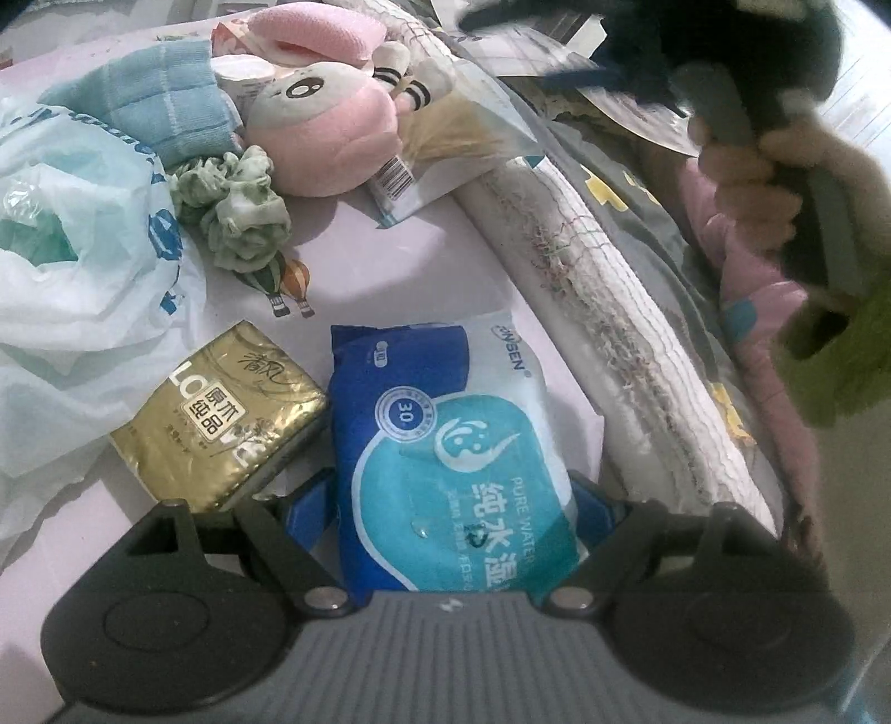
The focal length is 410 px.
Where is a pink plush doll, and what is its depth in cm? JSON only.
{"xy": [326, 124], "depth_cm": 17.7}
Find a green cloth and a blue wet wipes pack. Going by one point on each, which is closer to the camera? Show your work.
Green cloth: at (227, 194), depth ≈ 15.4 cm
Blue wet wipes pack: at (456, 493), depth ≈ 11.4 cm
Comparison: 11.4 < 15.4
Closer to the camera: blue wet wipes pack
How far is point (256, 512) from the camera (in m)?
0.087
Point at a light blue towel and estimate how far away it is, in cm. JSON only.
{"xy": [159, 94], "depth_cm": 12.2}
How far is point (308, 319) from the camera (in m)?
0.192
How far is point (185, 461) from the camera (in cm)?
11.4
